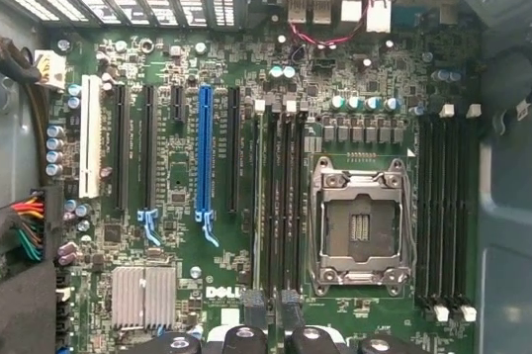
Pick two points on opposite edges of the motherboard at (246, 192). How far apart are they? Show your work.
Real span ≈ 30.8 cm
Opposite edges: (64, 191), (475, 195)
Span in the image = √((475 - 64)² + (195 - 191)²) = 411 px
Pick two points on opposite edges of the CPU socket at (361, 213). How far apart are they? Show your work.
Real span ≈ 8.4 cm
Opposite edges: (360, 284), (363, 171)
Span in the image = √((363 - 360)² + (284 - 171)²) = 113 px
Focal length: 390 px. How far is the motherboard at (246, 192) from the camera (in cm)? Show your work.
Depth = focal length · real span / span in the image = 390 · 30.8 / 411 = 29.2 cm
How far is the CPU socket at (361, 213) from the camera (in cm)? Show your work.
Depth = focal length · real span / span in the image = 390 · 8.4 / 113 = 29.0 cm
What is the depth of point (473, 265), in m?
0.296
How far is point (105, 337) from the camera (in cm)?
28.7
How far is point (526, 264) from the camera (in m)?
0.247
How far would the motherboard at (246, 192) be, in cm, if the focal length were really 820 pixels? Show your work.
Depth = focal length · real span / span in the image = 820 · 30.8 / 411 = 61.5 cm
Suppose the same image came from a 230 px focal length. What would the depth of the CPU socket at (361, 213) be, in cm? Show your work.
Depth = focal length · real span / span in the image = 230 · 8.4 / 113 = 17.1 cm
